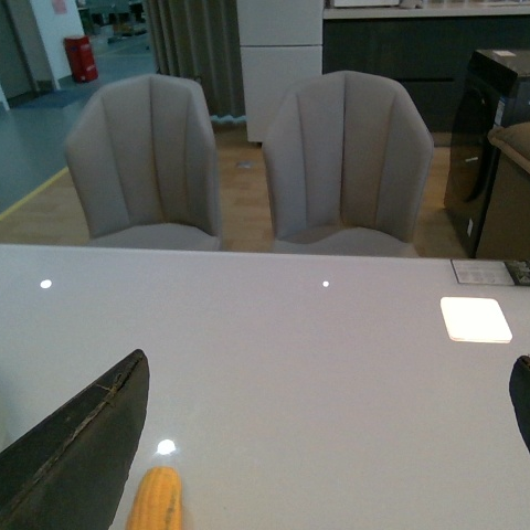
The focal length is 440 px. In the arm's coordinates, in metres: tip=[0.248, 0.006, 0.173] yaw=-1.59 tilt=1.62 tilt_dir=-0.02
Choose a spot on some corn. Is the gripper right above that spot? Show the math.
Corn: at (157, 500)
Where the gripper would land: below the picture
Offset right in the picture ~ -0.133 m
Offset up in the picture ~ 0.165 m
Picture right, in the arm's axes = (cos(yaw), sin(yaw)) = (cos(-1.59), sin(-1.59)) = (-0.019, -1.000)
Picture up, in the arm's axes = (-sin(yaw), cos(yaw)) = (1.000, -0.019)
Move = offset right * picture right + offset up * picture up = -0.133 * (-0.019, -1.000) + 0.165 * (1.000, -0.019) = (0.168, 0.130) m
Goal = tip + move = (0.248, 0.006) + (0.168, 0.130) = (0.416, 0.136) m
Length of the move = sqrt(0.168**2 + 0.130**2) = 0.212 m
Lined up (within 0.02 m)? 0.212 >= 0.02, so no
